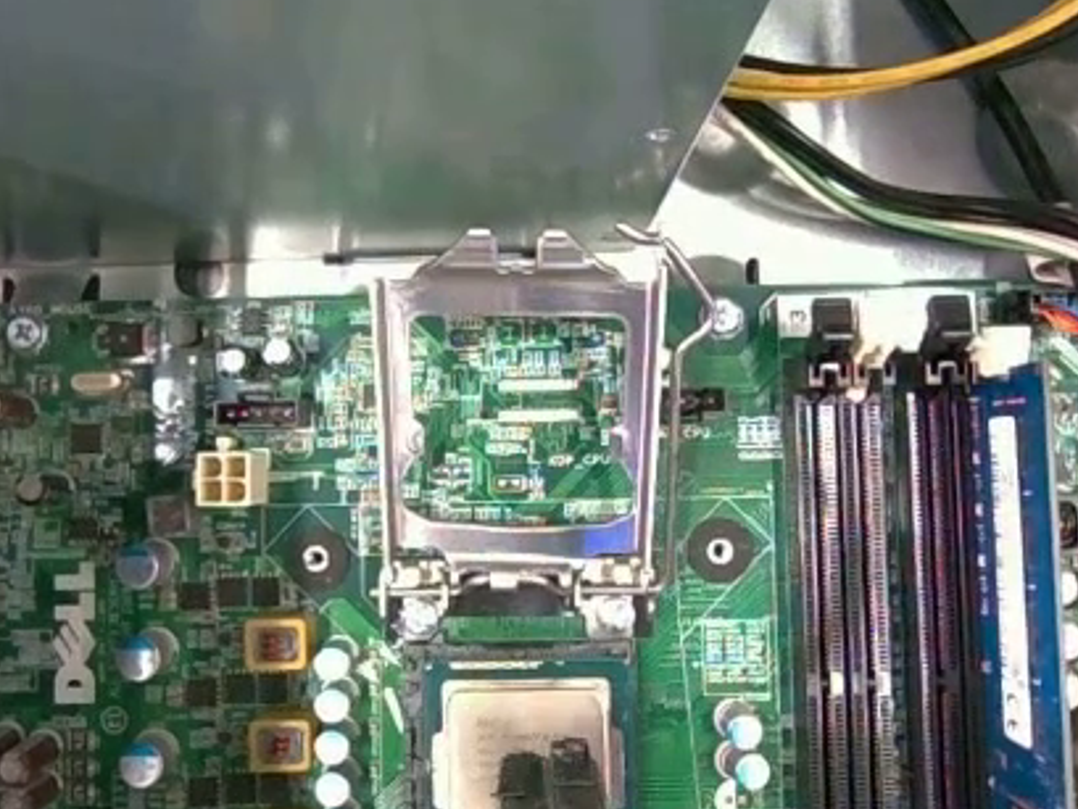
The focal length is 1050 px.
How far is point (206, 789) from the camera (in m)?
0.193
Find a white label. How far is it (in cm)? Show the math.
Location: (1002, 428)
Endpoints: (1001, 417), (1019, 743)
Span in pixels = √((1019 − 1001)² + (743 − 417)²) = 326 px
Physical span ≈ 5.3 cm
Distance from the camera = focal length × physical span ÷ span in pixels = 1050 × 5.3 ÷ 326 = 17.1 cm
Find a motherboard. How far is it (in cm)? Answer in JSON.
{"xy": [230, 649], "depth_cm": 19.6}
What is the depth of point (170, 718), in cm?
19.5
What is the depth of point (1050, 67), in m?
0.208
